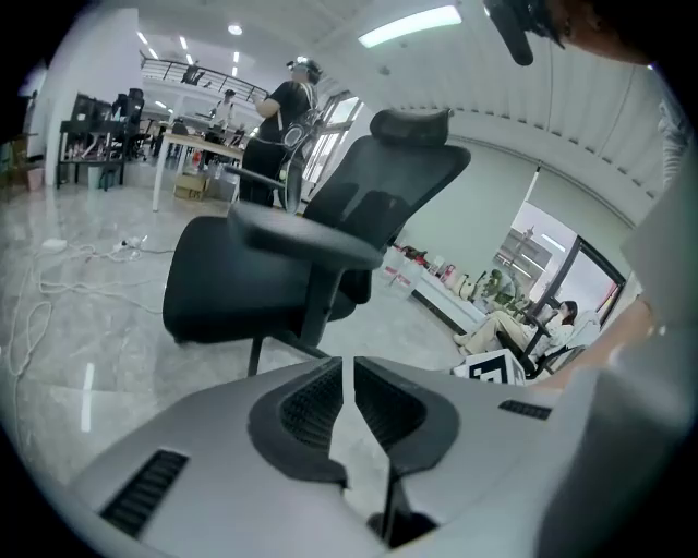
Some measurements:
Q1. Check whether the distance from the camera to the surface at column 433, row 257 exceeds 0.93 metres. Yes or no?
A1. Yes

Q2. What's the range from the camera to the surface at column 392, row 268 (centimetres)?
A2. Roughly 202.7 centimetres.

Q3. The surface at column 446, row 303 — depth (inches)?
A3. It's about 78.4 inches away.

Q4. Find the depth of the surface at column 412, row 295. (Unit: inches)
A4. Maybe 91.0 inches.

